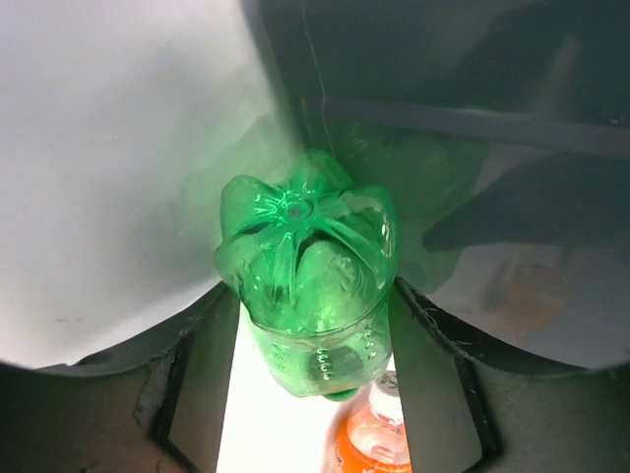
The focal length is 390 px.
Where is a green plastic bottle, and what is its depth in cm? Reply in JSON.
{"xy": [307, 255], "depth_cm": 11.3}
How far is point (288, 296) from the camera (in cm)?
11.2
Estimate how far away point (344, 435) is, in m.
0.284
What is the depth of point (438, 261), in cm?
14.2
